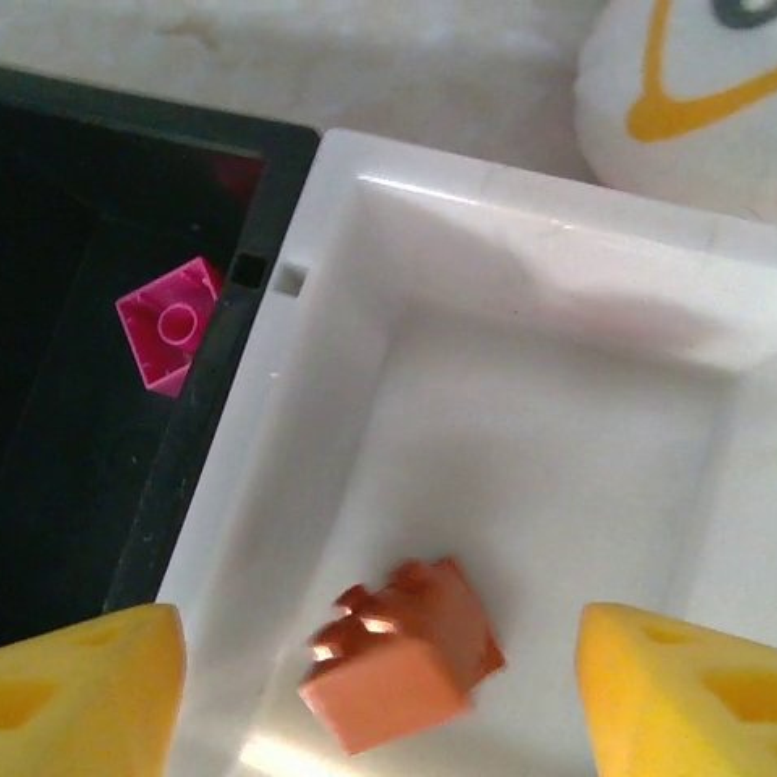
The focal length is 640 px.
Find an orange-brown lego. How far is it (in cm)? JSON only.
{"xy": [400, 662], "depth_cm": 12.9}
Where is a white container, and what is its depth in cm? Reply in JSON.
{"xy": [588, 392], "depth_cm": 19.1}
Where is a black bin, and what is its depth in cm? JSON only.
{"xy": [29, 478], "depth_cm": 22.1}
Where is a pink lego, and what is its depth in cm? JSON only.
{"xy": [167, 314], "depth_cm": 19.9}
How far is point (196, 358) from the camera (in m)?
0.14
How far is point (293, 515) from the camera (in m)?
0.16
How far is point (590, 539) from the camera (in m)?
0.18
